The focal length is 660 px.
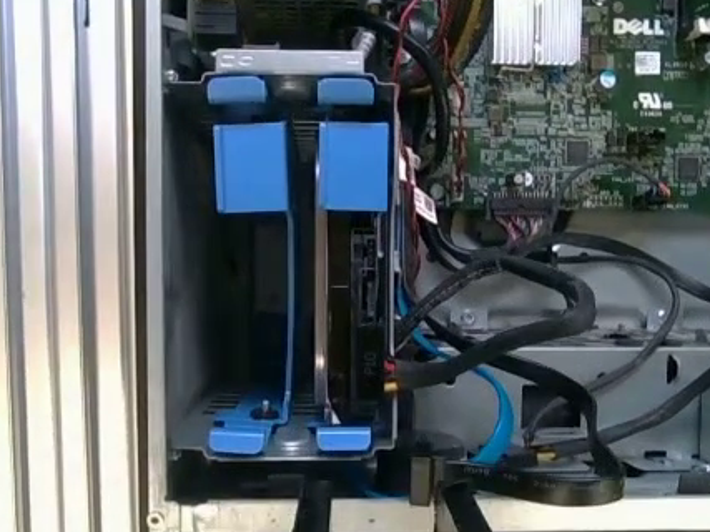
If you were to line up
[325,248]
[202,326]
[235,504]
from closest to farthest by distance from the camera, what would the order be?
[235,504] < [325,248] < [202,326]

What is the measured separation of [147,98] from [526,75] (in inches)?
8.59

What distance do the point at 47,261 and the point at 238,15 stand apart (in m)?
0.197

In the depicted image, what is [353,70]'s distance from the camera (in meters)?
0.199

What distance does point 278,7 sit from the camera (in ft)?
0.955

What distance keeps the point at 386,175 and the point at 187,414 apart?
0.104 m

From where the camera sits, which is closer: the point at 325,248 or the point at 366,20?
the point at 325,248

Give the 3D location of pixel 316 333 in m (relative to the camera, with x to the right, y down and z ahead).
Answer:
(-0.012, 0.021, 0.206)

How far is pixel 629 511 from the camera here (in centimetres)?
19.0

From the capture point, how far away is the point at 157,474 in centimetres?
18.2

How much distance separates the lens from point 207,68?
0.703 feet

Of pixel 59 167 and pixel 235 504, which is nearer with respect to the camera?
pixel 235 504

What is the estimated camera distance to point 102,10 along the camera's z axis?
35.5cm

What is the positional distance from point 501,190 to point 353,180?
0.160m

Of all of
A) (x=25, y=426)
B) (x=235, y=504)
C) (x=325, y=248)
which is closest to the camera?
(x=235, y=504)

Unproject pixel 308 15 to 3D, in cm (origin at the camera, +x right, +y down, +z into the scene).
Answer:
(-2.1, -11.1, 29.9)

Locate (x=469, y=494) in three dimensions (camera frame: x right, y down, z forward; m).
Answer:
(0.026, 0.052, 0.147)

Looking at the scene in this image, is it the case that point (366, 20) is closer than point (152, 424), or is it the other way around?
point (152, 424)

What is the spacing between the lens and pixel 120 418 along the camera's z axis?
13.59 inches

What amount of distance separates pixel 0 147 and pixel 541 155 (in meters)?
0.282

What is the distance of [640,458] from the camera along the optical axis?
259 mm

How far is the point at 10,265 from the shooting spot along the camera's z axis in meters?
0.344

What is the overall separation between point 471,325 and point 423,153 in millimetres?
97
